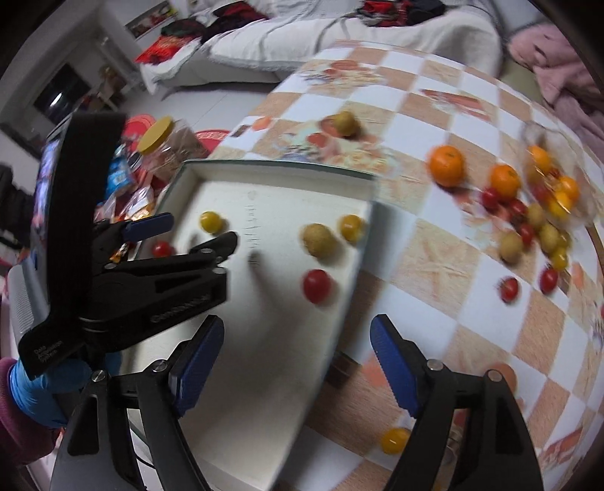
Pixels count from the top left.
Quick one: the spot at (338, 64) nearer the lens than the spot at (397, 218)? Return a boolean.
false
What's the length of the vector from the spot at (338, 64) to the spot at (253, 405)?
approx. 0.471 m
Find the distance between the spot at (492, 239) and the camera.
approx. 0.149 m
Check which of the spot at (253, 405) and the spot at (117, 308) is farther from the camera.
the spot at (253, 405)
farther from camera: the spot at (347, 181) than the spot at (126, 304)? Return a boolean.
true
